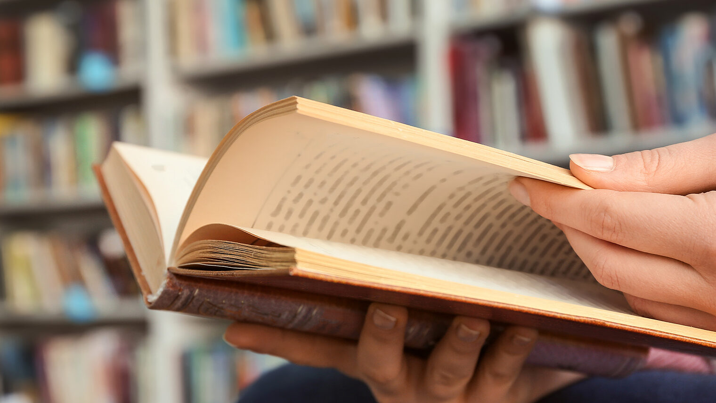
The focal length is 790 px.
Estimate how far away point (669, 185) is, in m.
0.26
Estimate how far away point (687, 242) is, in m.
0.25
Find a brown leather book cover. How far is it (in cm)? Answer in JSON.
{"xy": [352, 313], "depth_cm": 28.5}
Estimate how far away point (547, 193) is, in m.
0.26
